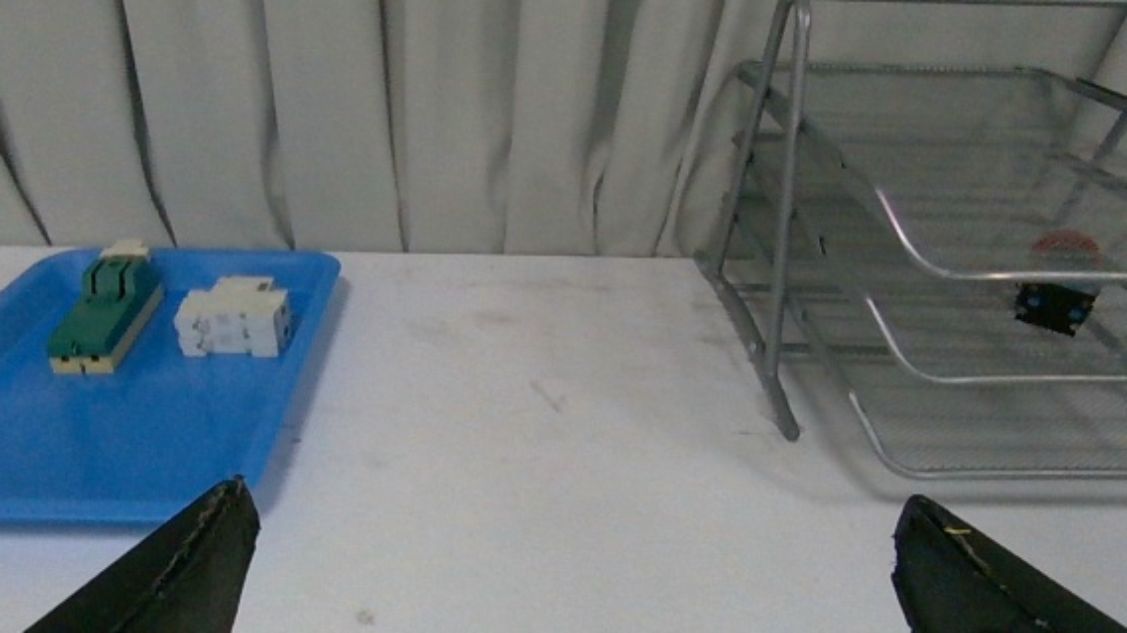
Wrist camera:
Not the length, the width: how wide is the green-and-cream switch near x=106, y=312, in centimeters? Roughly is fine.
About 6 cm across.
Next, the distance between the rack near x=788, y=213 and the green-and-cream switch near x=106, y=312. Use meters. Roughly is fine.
roughly 0.50 m
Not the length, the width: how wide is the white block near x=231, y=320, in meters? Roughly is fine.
Maybe 0.08 m.
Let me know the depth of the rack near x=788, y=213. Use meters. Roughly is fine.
Close to 0.52 m.
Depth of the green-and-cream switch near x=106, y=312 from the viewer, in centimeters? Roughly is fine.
60 cm.
